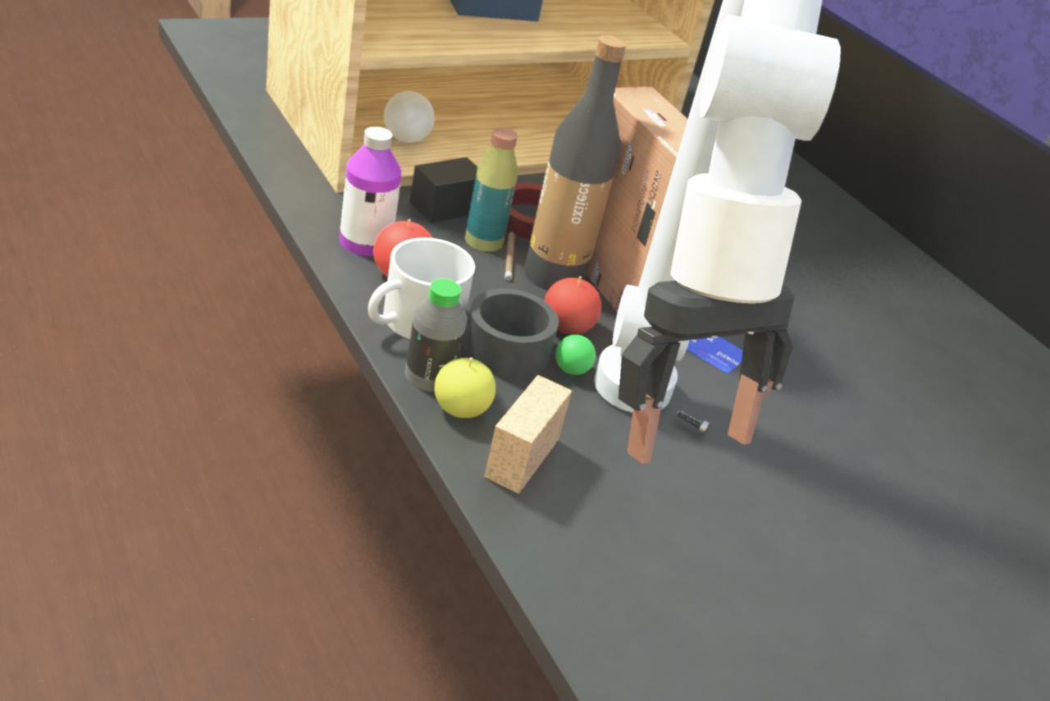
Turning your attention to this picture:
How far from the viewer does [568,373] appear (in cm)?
115.3

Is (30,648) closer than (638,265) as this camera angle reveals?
No

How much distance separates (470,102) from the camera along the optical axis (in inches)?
63.56

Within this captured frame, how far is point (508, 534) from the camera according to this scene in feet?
3.164

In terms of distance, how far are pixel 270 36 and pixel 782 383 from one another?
0.850 m

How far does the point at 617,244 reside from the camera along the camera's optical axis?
4.114 ft

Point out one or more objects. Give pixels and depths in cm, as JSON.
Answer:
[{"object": "bottle", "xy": [493, 192], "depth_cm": 127.5}, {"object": "ball", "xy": [408, 116], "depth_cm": 142.9}]

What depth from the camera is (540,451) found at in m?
1.020

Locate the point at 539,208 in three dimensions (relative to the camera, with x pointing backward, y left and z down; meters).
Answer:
(-1.249, -0.017, -0.166)

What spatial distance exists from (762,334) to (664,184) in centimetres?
42.5

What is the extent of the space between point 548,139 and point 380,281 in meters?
0.448

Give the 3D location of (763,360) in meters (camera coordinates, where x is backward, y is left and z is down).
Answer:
(-0.769, -0.171, 0.007)

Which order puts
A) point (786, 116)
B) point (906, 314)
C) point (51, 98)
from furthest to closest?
point (51, 98), point (906, 314), point (786, 116)

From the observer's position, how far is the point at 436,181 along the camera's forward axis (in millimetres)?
1326

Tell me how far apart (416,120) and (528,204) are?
0.187 m

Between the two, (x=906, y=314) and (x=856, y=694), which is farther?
(x=906, y=314)

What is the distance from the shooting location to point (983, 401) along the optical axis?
127.3cm

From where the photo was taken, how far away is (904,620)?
0.973 m
